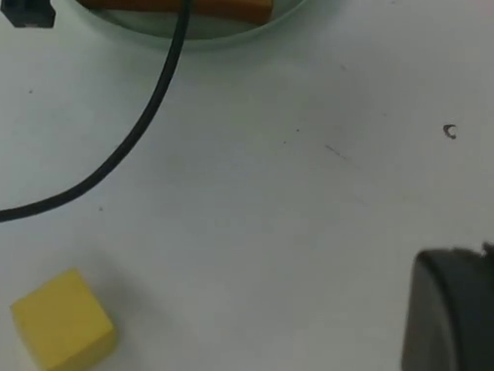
Do you know how wide the yellow cube at column 63, row 323 is (centimetres)?
roughly 3.7 cm
Guess how far the yellow cube at column 63, row 323 is from the lens. Answer in centimetres.
roughly 39.7 cm
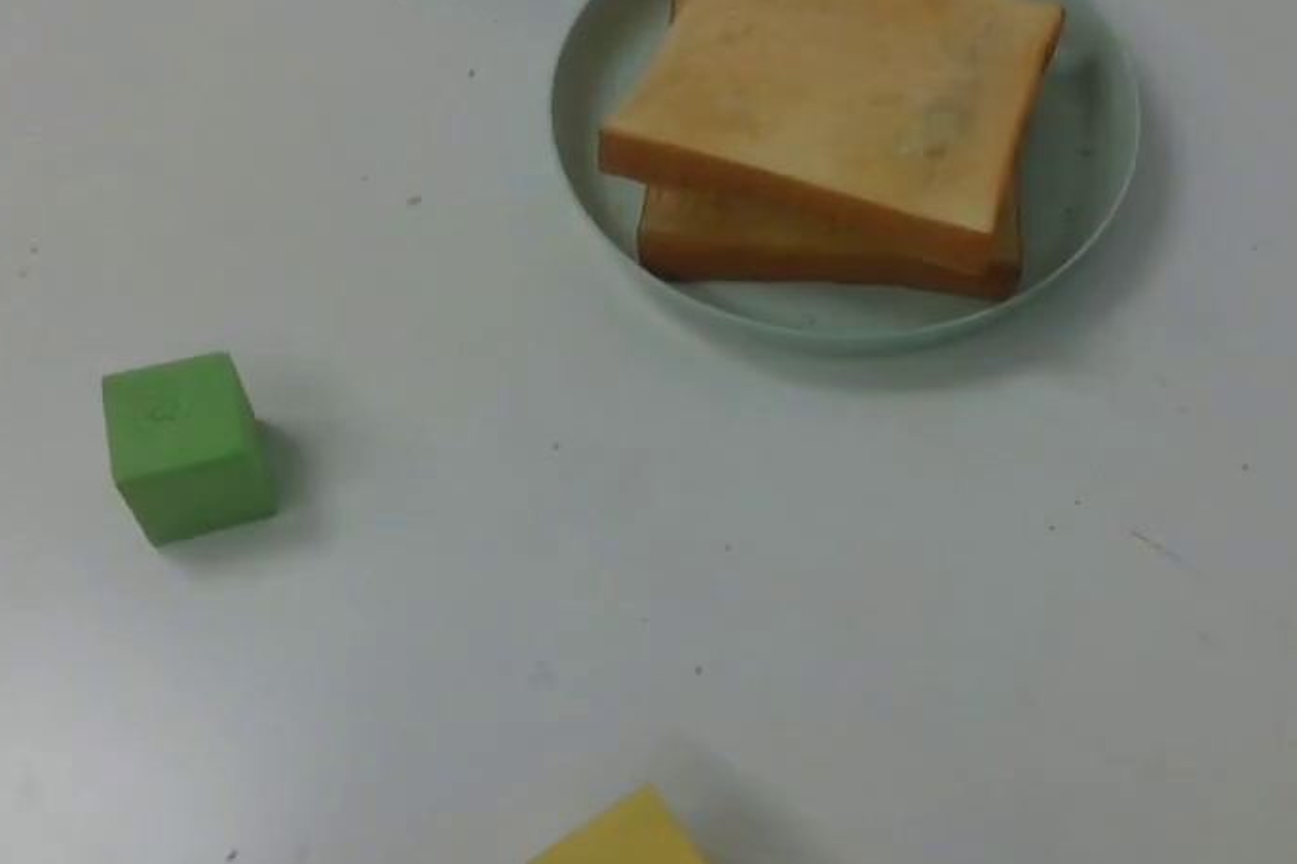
Do you know how wide the green cube is (centimetres)?
roughly 3.9 cm
Guess how far the plate at column 821, row 316 is from the lens. Answer in centimetres.
roughly 52.2 cm
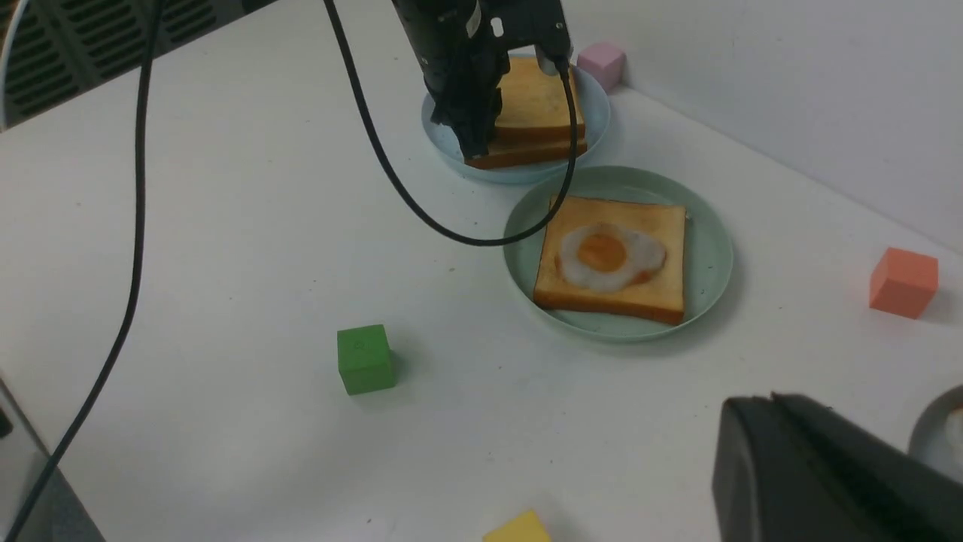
Do you know how wide the pink cube at column 603, row 57 is (centimetres)?
roughly 4.6 cm
Guess how far the green cube at column 366, row 367 is from the lens. Answer in centimetres.
roughly 48.3 cm
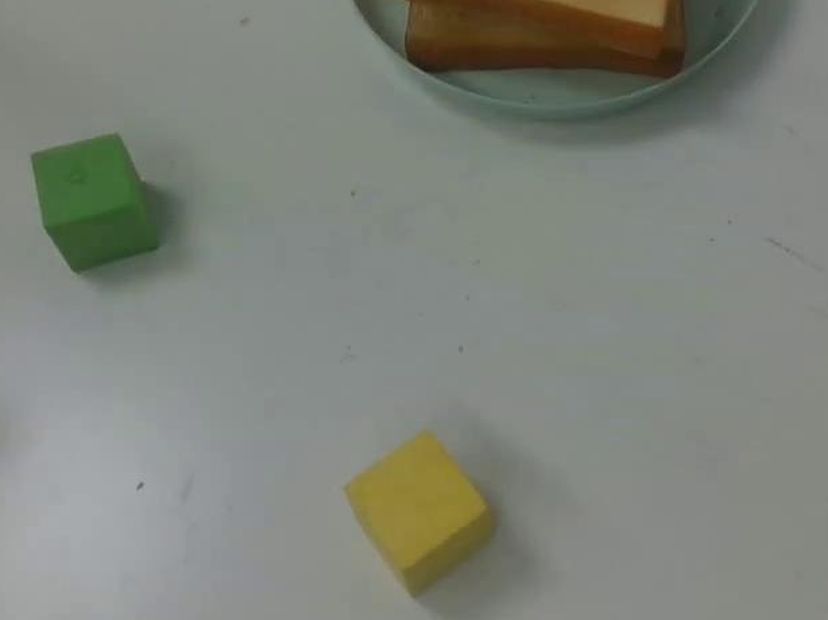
Guess how far the plate at column 541, row 93 is from the lens. Answer in centimetres.
roughly 51.2 cm
